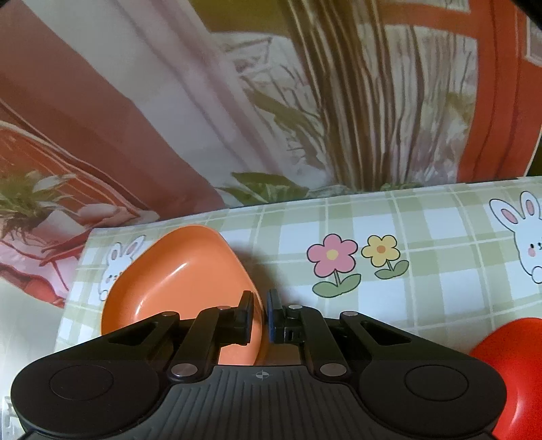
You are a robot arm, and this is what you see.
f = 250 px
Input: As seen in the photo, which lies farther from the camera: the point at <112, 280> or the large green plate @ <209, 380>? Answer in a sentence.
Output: I don't see a large green plate.
